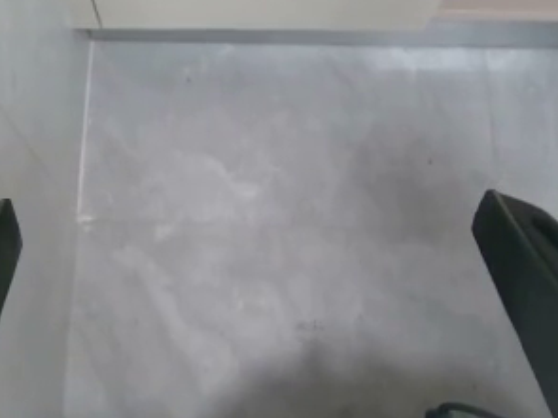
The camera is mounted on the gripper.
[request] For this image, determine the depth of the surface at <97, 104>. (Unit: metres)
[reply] Its depth is about 0.814 m.
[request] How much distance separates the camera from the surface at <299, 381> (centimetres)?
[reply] Around 75.4 cm.
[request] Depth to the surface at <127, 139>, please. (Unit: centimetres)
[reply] 81.1 cm, roughly.
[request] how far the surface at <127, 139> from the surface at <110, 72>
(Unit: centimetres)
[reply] Around 9.8 cm.
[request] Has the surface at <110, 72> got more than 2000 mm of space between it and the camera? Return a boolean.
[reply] False
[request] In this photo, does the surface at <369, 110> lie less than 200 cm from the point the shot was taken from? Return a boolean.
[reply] True
